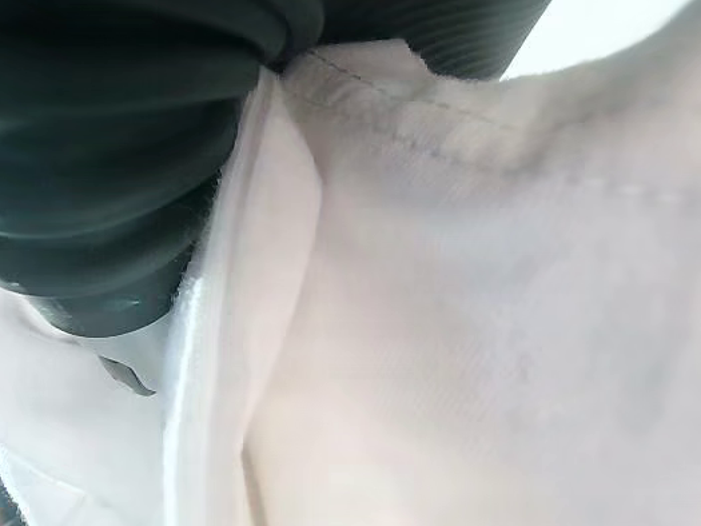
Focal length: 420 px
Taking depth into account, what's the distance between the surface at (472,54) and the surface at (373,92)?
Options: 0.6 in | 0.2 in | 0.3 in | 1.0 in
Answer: 1.0 in
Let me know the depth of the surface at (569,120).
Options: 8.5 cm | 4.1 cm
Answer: 8.5 cm
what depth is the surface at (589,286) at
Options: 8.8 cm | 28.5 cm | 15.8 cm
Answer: 8.8 cm
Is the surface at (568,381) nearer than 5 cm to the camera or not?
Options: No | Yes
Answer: No
